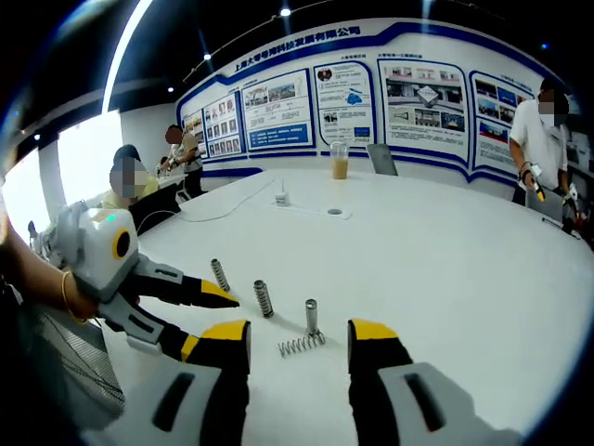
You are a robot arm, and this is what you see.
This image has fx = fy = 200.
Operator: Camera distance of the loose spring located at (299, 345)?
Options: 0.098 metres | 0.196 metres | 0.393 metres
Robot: 0.196 metres
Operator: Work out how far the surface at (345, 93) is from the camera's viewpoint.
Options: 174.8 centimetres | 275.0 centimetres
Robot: 174.8 centimetres
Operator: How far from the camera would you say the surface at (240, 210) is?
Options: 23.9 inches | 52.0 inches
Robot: 23.9 inches
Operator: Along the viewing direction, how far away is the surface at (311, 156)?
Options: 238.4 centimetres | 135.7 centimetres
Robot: 238.4 centimetres
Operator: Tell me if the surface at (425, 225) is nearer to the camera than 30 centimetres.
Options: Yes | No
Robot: No
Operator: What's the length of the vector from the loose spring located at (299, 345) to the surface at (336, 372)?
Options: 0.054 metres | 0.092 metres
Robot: 0.054 metres
